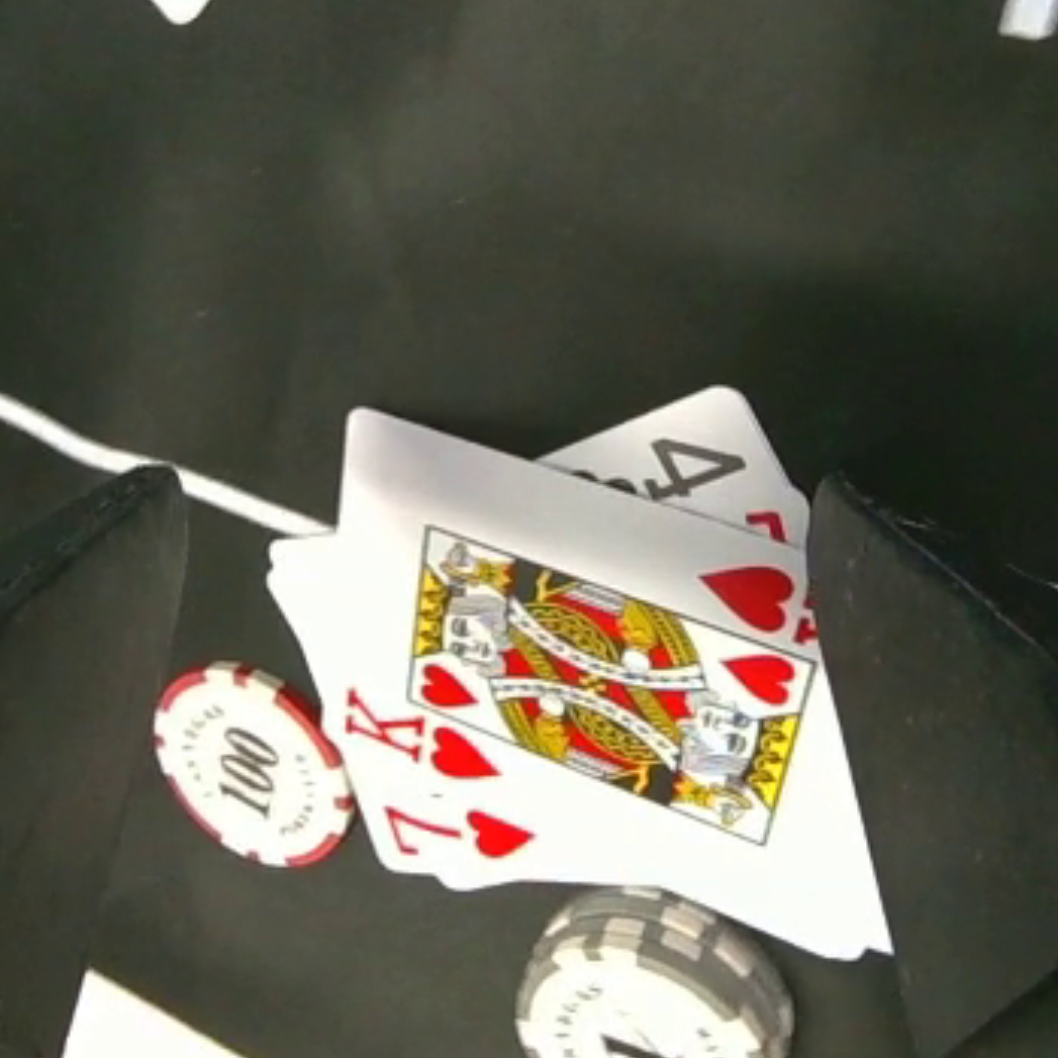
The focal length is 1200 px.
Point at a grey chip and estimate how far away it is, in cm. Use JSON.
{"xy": [656, 989], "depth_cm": 17.1}
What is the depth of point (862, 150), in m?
0.134
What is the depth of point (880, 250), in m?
0.137
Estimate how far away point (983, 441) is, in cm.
13.9
